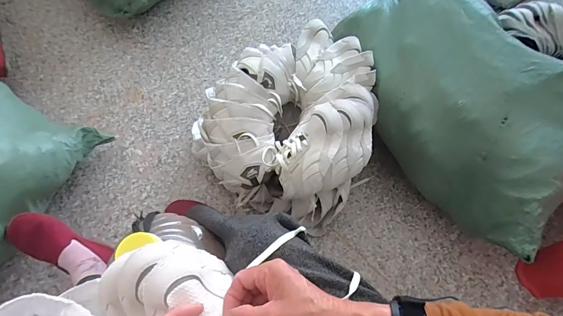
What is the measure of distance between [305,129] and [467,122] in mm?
325

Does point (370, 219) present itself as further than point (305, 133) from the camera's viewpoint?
Yes

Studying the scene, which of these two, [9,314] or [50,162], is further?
[50,162]

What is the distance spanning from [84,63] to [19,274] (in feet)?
2.08

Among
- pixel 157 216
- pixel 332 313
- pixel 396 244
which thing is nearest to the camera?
pixel 332 313

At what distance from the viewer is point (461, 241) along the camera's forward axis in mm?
848

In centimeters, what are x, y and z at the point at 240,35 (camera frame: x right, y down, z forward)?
(-13.9, -41.4, 114.4)

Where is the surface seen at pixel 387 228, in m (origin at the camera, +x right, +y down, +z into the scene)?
(0.270, 0.180, 0.863)

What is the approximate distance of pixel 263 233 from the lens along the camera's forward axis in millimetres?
420

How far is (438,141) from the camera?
711mm

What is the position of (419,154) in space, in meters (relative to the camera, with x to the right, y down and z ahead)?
(0.302, -0.008, 0.744)

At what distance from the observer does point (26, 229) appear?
682 millimetres

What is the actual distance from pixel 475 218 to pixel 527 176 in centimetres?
12.5

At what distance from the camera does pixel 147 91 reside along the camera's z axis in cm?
103.5

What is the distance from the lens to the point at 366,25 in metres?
0.86

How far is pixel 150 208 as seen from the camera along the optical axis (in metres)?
0.87

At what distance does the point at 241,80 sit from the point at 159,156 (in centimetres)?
37.6

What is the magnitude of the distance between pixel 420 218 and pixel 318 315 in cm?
65.7

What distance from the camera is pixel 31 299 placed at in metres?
0.33

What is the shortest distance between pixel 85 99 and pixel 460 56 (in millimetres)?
1011

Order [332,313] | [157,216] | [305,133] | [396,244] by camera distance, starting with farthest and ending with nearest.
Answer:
[396,244] → [305,133] → [157,216] → [332,313]

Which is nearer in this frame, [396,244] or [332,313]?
[332,313]

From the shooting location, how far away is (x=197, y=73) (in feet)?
3.51
